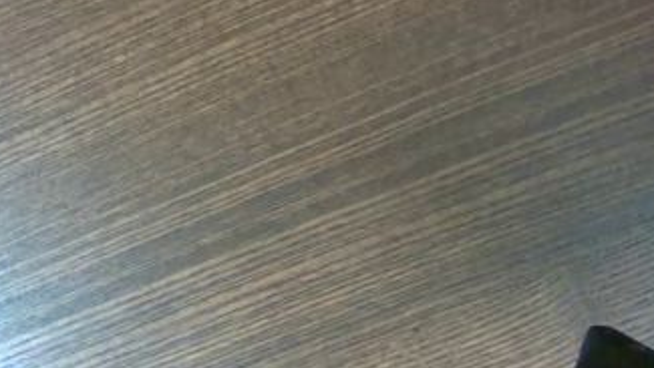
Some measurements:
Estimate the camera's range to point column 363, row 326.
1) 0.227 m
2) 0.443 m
1

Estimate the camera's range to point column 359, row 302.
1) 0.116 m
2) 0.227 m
2

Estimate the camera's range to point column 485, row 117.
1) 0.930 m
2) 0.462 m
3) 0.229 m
3

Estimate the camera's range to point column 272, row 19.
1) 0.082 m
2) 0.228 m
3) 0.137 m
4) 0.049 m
2

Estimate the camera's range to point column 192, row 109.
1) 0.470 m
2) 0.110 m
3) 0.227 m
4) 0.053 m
3

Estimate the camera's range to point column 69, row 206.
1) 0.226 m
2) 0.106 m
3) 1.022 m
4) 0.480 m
1

